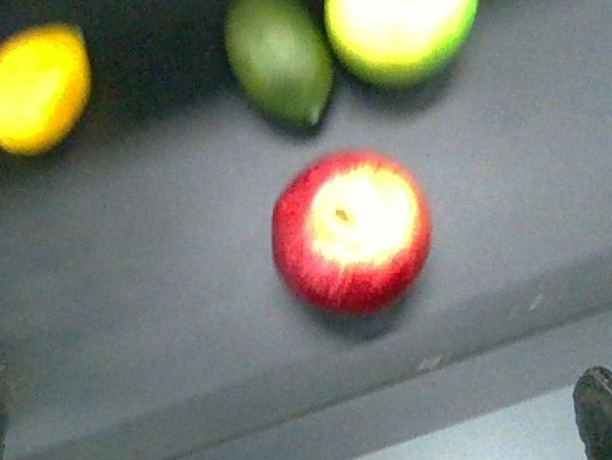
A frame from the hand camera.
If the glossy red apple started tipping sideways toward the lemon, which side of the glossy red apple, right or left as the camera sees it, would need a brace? left
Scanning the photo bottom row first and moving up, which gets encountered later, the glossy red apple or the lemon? the lemon
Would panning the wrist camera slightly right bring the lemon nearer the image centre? no
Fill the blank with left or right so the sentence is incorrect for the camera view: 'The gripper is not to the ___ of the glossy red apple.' left
